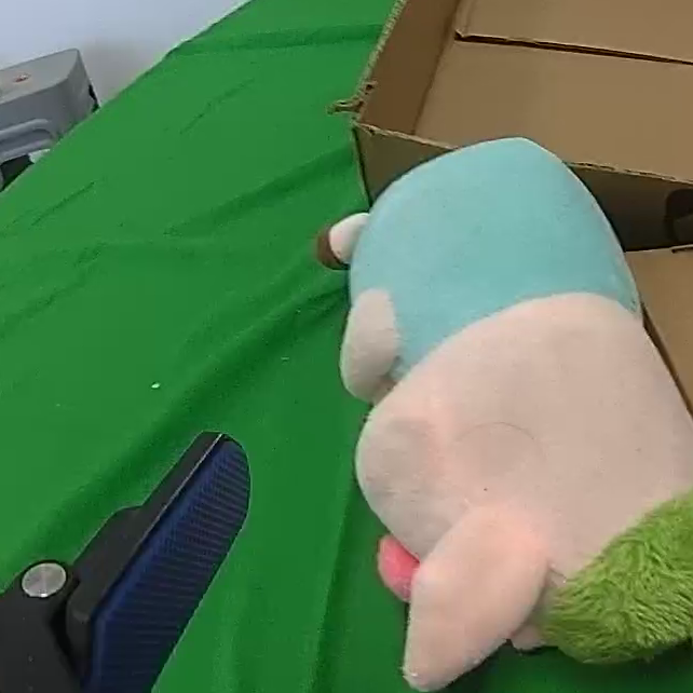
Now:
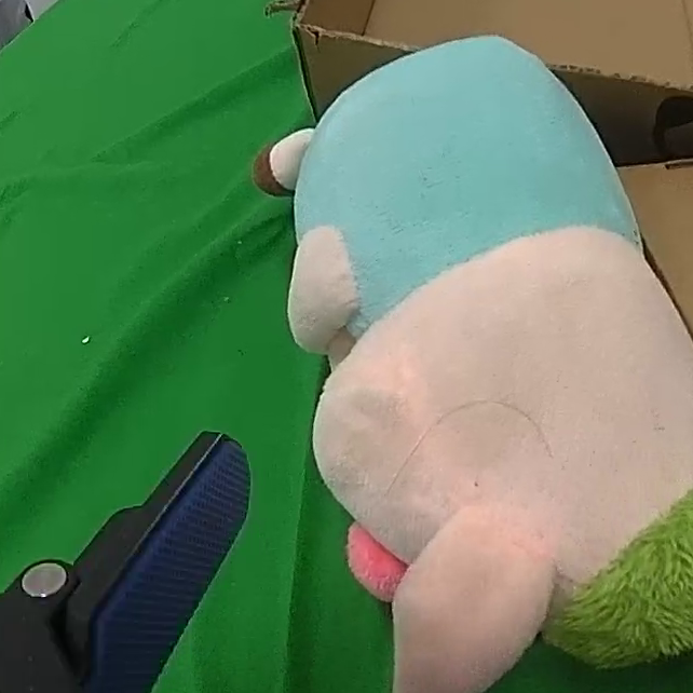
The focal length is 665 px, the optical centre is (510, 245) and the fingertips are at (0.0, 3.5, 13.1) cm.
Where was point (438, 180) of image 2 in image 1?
[469, 254]
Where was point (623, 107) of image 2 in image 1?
[635, 199]
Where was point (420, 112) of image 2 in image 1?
[457, 200]
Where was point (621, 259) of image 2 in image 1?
[615, 319]
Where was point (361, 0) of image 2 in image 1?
[411, 104]
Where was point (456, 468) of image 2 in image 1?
[470, 477]
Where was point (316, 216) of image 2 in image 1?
[368, 281]
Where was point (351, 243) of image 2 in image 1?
[396, 302]
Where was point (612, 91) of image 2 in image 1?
[624, 185]
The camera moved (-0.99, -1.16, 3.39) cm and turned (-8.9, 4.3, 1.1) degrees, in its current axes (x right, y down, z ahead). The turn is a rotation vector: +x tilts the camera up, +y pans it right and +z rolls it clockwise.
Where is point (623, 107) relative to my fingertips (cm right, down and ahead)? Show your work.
Same point in image 1: (635, 199)
Lens distortion: small
Without the rotation = (635, 199) rotated by (8.9, -4.3, -1.1) degrees = (584, 92)
Disparity in x = 584 − 623 = -39 px
Pixels from centre = 584 − 510 = 74 px
Depth = (focal length × move right − pixels from centre × move ahead) ÷ disparity = (665 × (-0.99) − 74 × 3.39) ÷ (-39) = (-658.35 − 250.86) ÷ (-39) = -909.21 ÷ (-39) = 23.3 cm
Right of the camera = (x − centre x) × depth ÷ focal length = (623 − 510) × 23.3 ÷ 665 = 4.0 cm
Down from the camera = (y − centre y) × depth ÷ focal length = (107 − 245) × 23.3 ÷ 665 = -4.8 cm
From the fingertips = (right, down, depth) − fingertips = (4.0, -4.8, 23.3) − (0.0, 3.5, 13.1) = (4.0, -8.3, 10.2) cm
Between the fingers? no
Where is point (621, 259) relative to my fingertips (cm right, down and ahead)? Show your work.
Same point in image 1: (615, 319)
Lens distortion: small
Without the rotation = (615, 319) rotated by (8.9, -4.3, -1.1) degrees = (564, 214)
Disparity in x = 564 − 621 = -57 px
Pixels from centre = 564 − 510 = 54 px
Depth = (focal length × move right − pixels from centre × move ahead) ÷ disparity = (665 × (-0.99) − 54 × 3.39) ÷ (-57) = (-658.35 − 183.06) ÷ (-57) = -841.41 ÷ (-57) = 14.8 cm
Right of the camera = (x − centre x) × depth ÷ focal length = (621 − 510) × 14.8 ÷ 665 = 2.5 cm
Down from the camera = (y − centre y) × depth ÷ focal length = (259 − 245) × 14.8 ÷ 665 = 0.3 cm
From the fingertips = (right, down, depth) − fingertips = (2.5, 0.3, 14.8) − (0.0, 3.5, 13.1) = (2.5, -3.2, 1.7) cm
Between the fingers? no
